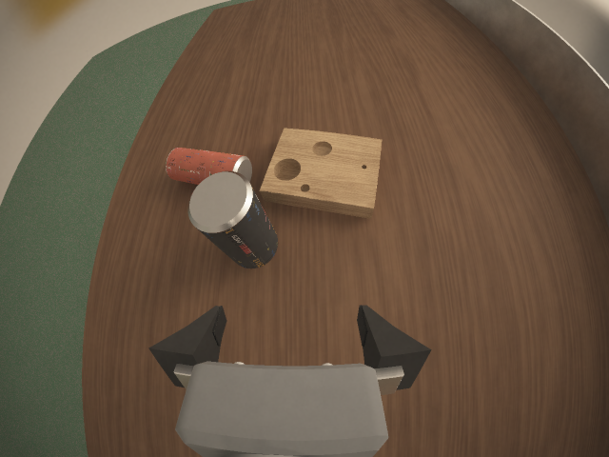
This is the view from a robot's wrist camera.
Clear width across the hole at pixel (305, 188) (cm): 1.2
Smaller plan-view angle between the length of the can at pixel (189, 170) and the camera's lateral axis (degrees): 18
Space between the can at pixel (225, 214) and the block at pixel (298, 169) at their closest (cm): 3.3
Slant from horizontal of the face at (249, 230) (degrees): 90
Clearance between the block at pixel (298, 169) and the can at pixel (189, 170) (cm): 2.9
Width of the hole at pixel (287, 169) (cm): 3.8
